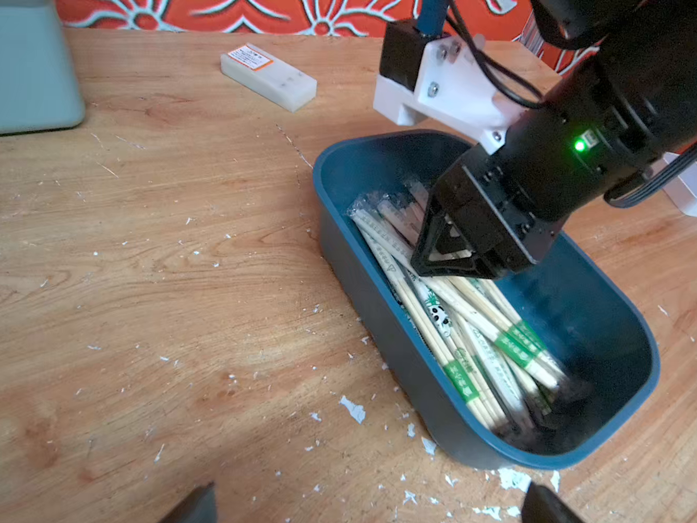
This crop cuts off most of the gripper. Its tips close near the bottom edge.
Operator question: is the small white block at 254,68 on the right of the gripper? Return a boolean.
False
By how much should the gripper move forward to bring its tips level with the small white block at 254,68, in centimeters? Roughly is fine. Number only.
39
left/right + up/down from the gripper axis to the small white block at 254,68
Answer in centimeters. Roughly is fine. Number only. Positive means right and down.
(-12, -13)
